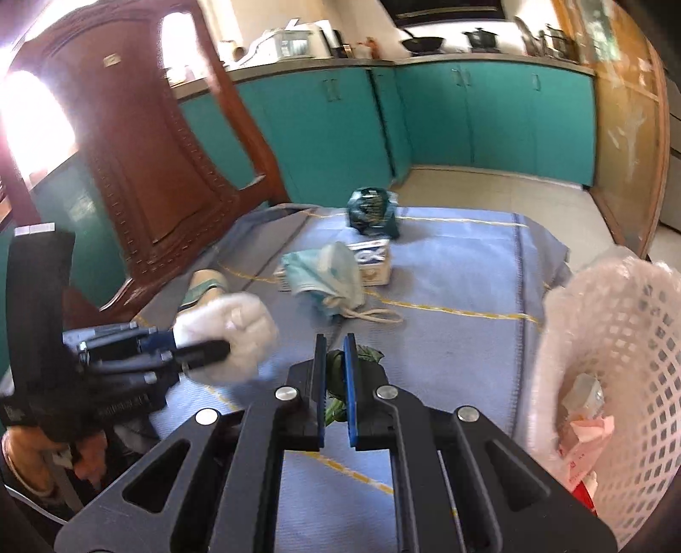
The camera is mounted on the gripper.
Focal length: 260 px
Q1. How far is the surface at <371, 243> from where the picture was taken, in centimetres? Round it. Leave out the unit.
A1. 29

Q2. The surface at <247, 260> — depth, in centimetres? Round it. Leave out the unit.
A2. 40

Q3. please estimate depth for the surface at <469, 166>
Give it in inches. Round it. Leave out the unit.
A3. 57

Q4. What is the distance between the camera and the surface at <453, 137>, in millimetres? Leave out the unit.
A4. 1382

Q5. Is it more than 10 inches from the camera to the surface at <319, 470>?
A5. No.

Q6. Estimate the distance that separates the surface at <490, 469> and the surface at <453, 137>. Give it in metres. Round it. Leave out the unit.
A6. 1.78

